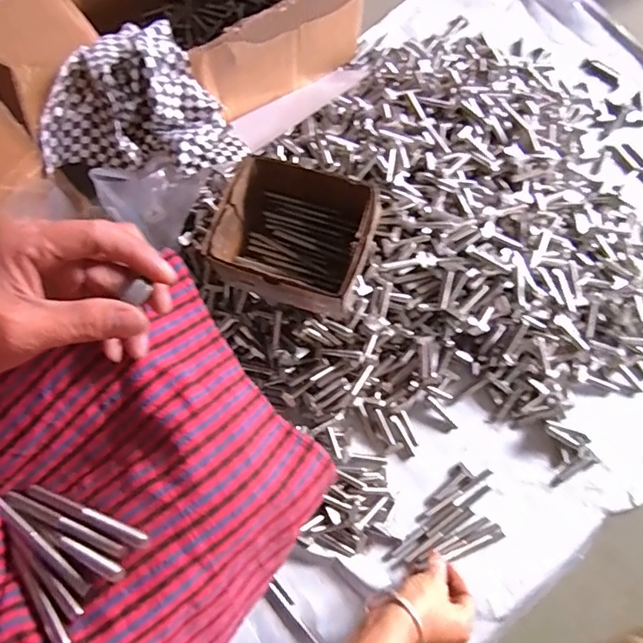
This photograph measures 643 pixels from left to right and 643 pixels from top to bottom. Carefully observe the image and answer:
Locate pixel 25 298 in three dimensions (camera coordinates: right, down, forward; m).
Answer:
(-0.140, -0.011, 0.226)

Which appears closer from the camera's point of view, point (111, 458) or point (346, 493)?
point (111, 458)

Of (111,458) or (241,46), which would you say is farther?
(241,46)

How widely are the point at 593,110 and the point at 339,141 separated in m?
0.40

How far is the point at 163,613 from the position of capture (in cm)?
26.0

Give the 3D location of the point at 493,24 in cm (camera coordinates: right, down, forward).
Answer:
(26.9, -46.7, 77.3)

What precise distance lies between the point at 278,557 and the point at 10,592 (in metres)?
0.15

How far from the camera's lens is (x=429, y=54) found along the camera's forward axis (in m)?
0.74

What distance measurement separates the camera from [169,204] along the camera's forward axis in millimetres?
631

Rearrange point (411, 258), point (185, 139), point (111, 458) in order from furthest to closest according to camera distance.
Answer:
point (411, 258), point (185, 139), point (111, 458)

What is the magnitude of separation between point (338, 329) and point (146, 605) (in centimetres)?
36.4

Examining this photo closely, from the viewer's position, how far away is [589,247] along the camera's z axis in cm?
63.5

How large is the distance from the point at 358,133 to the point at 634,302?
0.40m

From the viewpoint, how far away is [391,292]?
58.6 cm

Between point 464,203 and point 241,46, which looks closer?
point 241,46

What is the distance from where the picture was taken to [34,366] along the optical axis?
269 millimetres

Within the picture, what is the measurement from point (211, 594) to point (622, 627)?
0.53 metres

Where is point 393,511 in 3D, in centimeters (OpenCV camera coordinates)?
(8.2, 21.9, 60.6)

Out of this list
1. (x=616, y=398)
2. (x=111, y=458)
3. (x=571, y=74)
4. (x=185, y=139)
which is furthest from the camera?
(x=571, y=74)

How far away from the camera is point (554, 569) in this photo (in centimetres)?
59.5

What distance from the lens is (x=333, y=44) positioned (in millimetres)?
664

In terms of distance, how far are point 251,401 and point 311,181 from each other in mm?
311

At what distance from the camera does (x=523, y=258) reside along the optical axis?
0.60 meters
